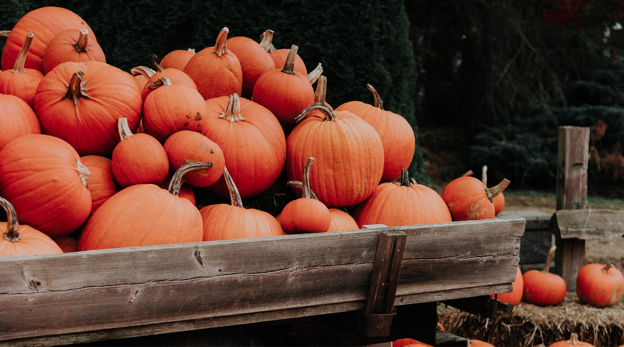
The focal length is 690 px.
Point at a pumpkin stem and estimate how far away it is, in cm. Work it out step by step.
Location: (183, 171)
Endpoints: (167, 189), (211, 161)
Span in pixels = sqrt((211 - 167)**2 + (189 - 161)**2) = 52 px
True span ~ 12.5 cm
Distance from the camera = focal length * true span / span in pixels = 690 * 12.5 / 52 = 165.9 cm
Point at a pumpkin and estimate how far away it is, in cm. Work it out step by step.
Location: (144, 218)
Endpoints: (80, 235), (194, 205)
Span in pixels = sqrt((194 - 80)**2 + (235 - 205)**2) = 118 px
True span ~ 27.4 cm
Distance from the camera = focal length * true span / span in pixels = 690 * 27.4 / 118 = 160.2 cm
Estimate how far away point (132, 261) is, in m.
1.452
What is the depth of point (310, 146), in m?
1.946
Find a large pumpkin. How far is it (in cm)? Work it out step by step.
Location: (87, 105)
Endpoints: (35, 101), (141, 108)
Span in pixels = sqrt((141 - 35)**2 + (108 - 101)**2) = 106 px
True span ~ 26.9 cm
Distance from the camera = focal length * true span / span in pixels = 690 * 26.9 / 106 = 175.1 cm
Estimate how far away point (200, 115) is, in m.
1.807
